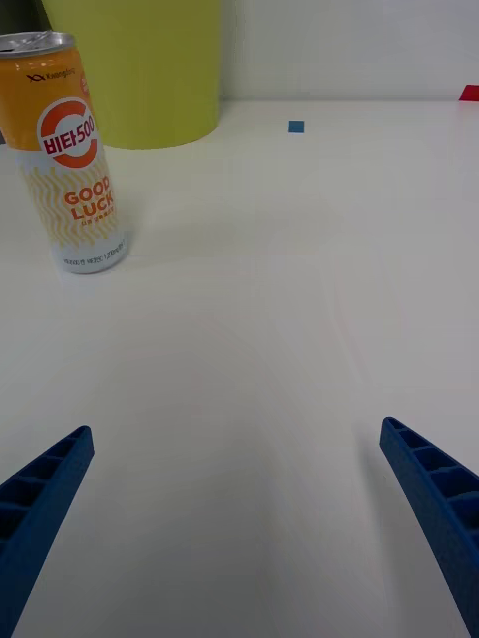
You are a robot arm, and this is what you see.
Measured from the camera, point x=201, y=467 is 7 inches away.
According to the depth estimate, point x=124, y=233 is 12 inches from the camera.
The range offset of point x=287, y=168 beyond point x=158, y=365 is 7 inches.
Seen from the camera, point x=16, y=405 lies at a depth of 8 inches.
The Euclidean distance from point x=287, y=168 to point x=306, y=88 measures 9 inches.
